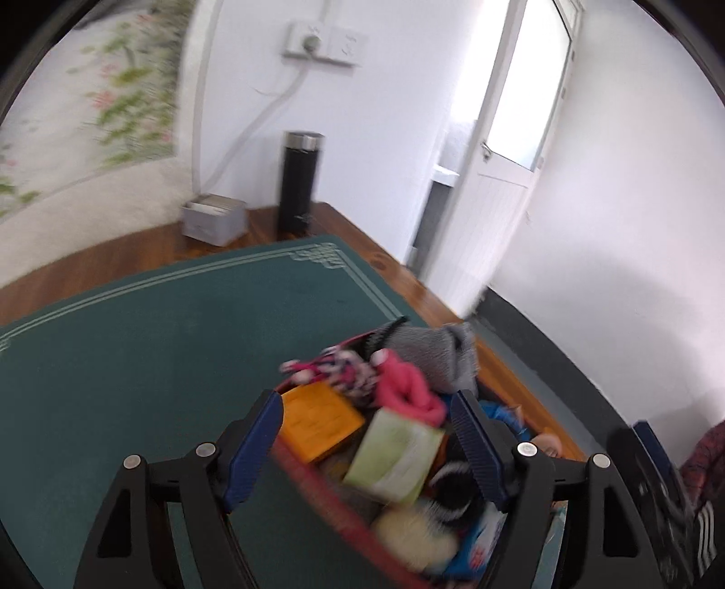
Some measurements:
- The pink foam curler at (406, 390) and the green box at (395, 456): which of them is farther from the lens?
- That would be the pink foam curler.
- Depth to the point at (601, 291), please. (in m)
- 1.038 metres or so.
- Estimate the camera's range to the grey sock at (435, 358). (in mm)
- That's 213 millimetres.
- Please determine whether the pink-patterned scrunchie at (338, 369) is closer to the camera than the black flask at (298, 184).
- Yes
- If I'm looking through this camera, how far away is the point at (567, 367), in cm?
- Around 128.8 centimetres.
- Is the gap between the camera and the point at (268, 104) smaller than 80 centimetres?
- Yes
